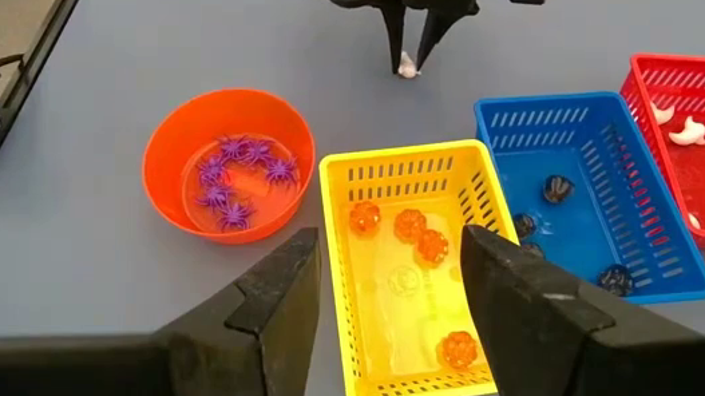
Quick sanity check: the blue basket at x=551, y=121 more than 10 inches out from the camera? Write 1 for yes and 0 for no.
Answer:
1
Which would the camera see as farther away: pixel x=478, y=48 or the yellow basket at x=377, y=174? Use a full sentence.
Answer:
In terms of distance to the camera, between pixel x=478, y=48 and the yellow basket at x=377, y=174 the larger belongs to pixel x=478, y=48.
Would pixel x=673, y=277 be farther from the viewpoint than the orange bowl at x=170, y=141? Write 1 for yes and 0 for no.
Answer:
0
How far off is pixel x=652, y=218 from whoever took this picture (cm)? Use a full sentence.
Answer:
From the viewpoint of this photo, pixel x=652, y=218 is 29.1 centimeters away.
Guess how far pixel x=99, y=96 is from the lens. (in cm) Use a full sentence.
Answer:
Relative to the camera, pixel x=99, y=96 sits at a depth of 37.4 centimeters.
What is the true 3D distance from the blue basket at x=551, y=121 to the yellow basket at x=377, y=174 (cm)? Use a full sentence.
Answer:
The distance from the blue basket at x=551, y=121 to the yellow basket at x=377, y=174 is 14.5 centimeters.
